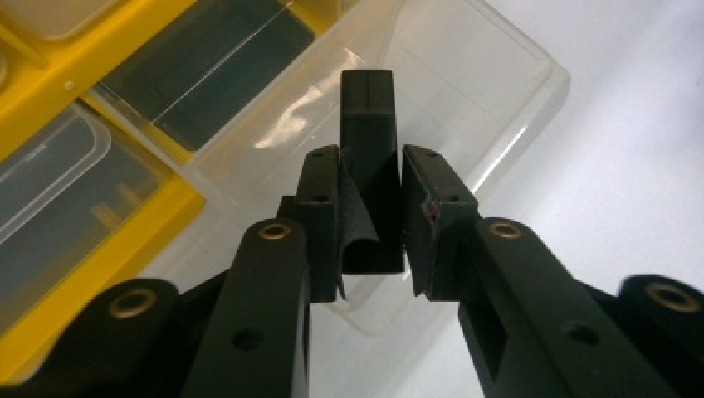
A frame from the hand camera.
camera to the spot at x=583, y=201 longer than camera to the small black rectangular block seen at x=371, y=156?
yes

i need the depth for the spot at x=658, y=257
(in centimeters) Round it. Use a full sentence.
From the viewpoint of this photo, the spot at x=658, y=257 is 22 centimeters away.

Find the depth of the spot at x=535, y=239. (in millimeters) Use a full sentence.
The range from the camera to the spot at x=535, y=239 is 74 millimeters.

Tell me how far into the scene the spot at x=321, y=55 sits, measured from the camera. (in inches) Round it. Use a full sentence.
Looking through the camera, the spot at x=321, y=55 is about 8 inches away.

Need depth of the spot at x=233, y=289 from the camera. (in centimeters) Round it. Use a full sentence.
The spot at x=233, y=289 is at a depth of 6 centimeters.

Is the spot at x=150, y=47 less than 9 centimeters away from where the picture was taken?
no

